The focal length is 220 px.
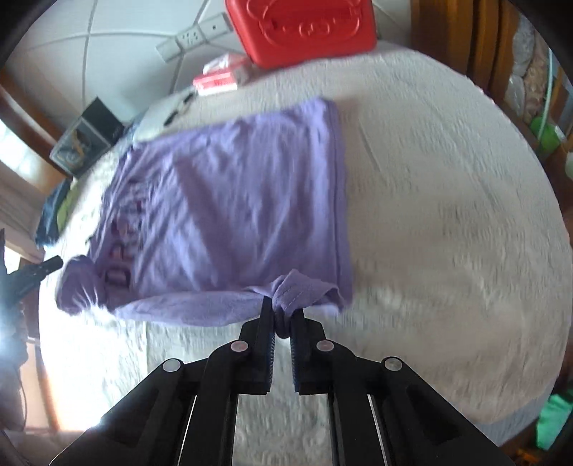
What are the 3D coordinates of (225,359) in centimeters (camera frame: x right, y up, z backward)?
(-2.0, -4.1, -6.9)

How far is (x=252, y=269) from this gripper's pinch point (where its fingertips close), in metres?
0.104

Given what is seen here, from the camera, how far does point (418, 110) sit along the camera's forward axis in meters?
0.251

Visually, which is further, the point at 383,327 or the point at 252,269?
the point at 252,269

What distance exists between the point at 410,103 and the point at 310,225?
27.9cm

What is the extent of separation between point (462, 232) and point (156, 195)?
42.3 cm

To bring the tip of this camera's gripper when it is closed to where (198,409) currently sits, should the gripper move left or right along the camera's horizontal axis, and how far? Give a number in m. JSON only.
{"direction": "left", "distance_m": 0.024}

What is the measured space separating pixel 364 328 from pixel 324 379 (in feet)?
0.430

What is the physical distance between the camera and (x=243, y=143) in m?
0.307

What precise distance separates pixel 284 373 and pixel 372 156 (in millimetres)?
262

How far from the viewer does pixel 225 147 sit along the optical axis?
12.41 inches

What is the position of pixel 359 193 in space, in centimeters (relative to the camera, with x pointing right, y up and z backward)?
(8.6, 5.6, -22.9)

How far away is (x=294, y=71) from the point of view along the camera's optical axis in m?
0.367

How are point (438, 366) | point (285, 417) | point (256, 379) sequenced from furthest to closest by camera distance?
point (285, 417)
point (438, 366)
point (256, 379)

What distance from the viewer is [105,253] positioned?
0.998 feet

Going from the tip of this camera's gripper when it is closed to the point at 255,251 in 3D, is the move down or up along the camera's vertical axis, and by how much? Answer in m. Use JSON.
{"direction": "up", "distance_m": 0.028}

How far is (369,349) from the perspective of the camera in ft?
0.560

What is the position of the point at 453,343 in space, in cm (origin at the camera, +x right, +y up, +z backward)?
(16.2, -9.4, -14.6)

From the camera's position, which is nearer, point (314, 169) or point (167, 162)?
point (314, 169)

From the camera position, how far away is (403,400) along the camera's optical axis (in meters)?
0.047

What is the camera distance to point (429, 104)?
251mm

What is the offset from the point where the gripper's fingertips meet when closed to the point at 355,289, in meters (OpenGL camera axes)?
(0.067, -0.005, -0.065)

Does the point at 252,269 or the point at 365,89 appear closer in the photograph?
the point at 252,269

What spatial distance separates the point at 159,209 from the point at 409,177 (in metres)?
0.344

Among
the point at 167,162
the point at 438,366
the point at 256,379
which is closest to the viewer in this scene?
the point at 256,379

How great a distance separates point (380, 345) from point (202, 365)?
6.36 inches

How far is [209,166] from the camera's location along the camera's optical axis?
307 millimetres
